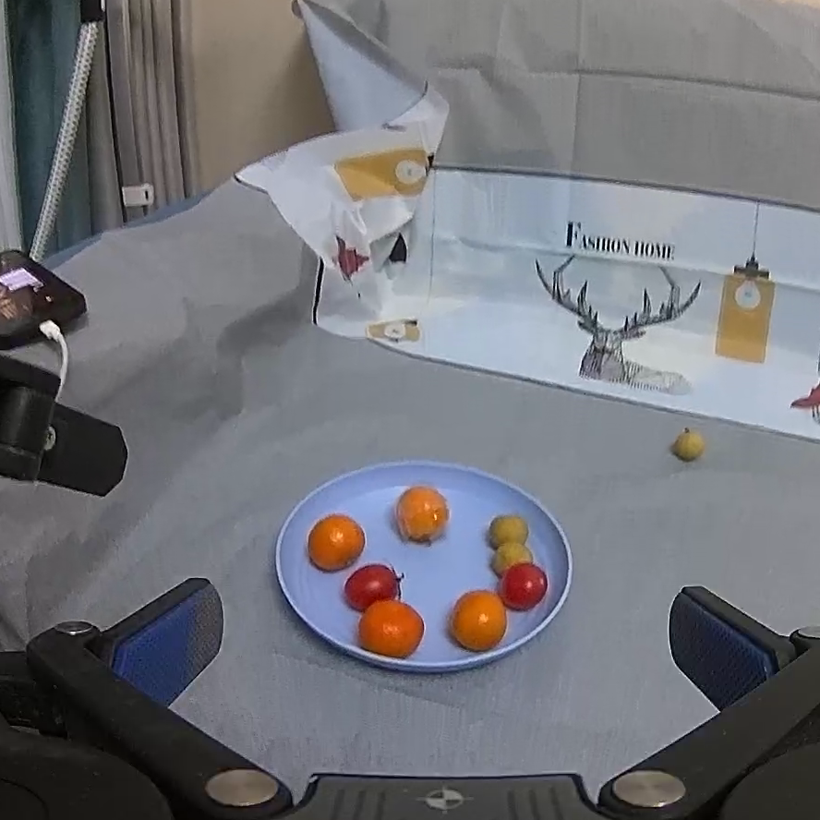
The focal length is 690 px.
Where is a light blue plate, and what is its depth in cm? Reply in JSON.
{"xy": [292, 544], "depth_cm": 45.9}
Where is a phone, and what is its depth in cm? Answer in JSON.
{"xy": [16, 298], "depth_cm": 42.5}
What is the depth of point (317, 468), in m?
0.558
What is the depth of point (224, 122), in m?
1.085
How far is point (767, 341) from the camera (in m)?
0.724
